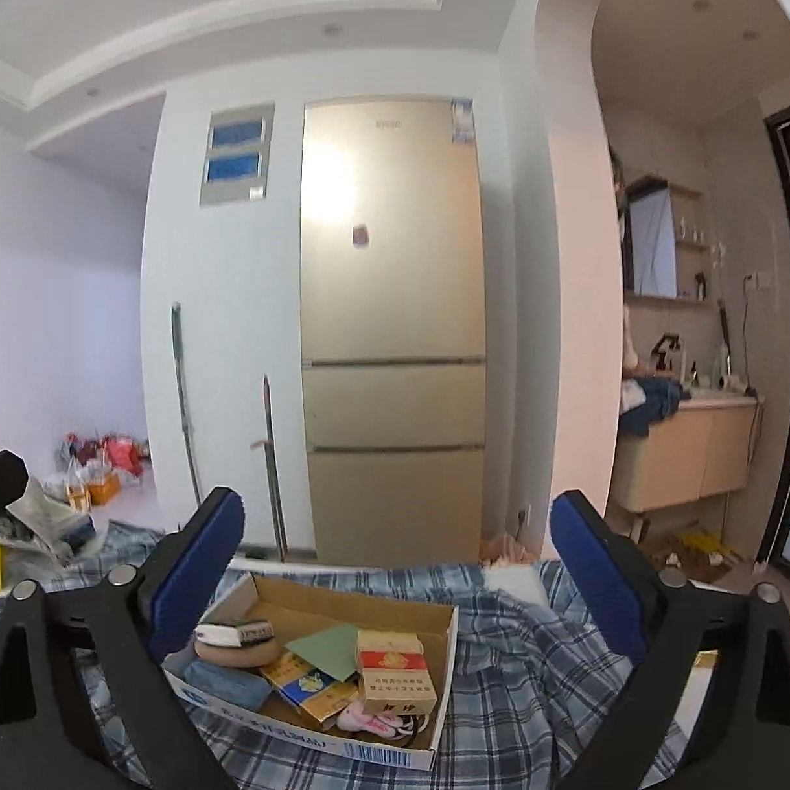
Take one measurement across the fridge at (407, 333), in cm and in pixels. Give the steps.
Real span: about 50.6 cm
Opposite edges: (301, 333), (485, 333)
Apparent span = 485 - 301 = 184 px
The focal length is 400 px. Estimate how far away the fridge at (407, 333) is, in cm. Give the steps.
Distance from the camera = focal length * real span / apparent span = 400 * 50.6 / 184 = 110.0 cm
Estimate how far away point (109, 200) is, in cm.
245.9
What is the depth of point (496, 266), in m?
1.561
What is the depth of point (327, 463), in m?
1.119
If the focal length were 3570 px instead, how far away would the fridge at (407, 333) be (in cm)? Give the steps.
Distance from the camera = focal length * real span / apparent span = 3570 * 50.6 / 184 = 981.8 cm
